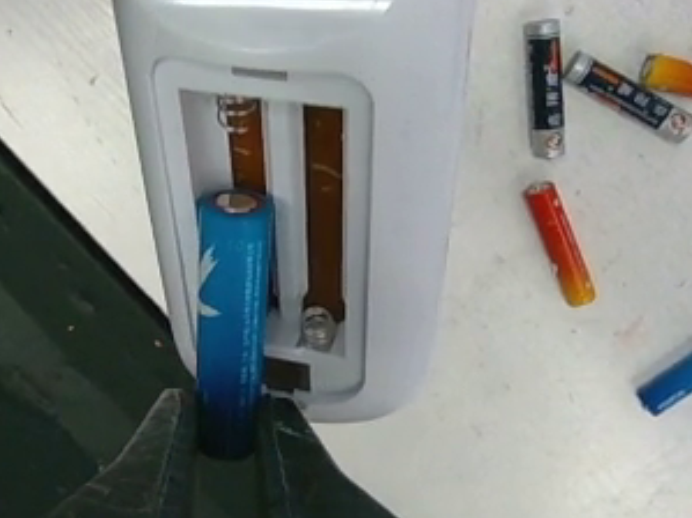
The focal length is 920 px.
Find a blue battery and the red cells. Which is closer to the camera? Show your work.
Blue battery: at (234, 285), depth ≈ 12.8 cm
Red cells: at (558, 243), depth ≈ 30.0 cm
Depths: 12.8 < 30.0
Closer: blue battery
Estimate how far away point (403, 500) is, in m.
0.357
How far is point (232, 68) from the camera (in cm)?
10.8
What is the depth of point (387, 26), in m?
0.099
